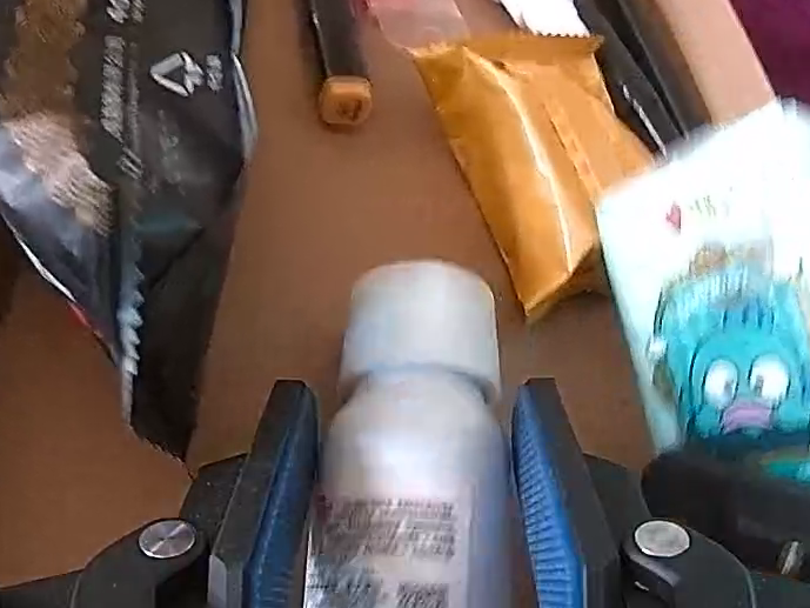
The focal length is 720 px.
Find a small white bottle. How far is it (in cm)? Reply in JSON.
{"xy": [412, 521], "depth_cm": 9.8}
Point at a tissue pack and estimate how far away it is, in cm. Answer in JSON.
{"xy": [764, 298], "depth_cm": 11.4}
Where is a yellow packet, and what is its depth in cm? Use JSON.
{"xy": [535, 133], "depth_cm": 16.2}
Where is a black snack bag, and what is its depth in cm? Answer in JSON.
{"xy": [109, 86], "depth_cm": 11.8}
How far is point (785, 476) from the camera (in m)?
0.109
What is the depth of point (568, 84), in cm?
17.8
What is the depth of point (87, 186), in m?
0.098
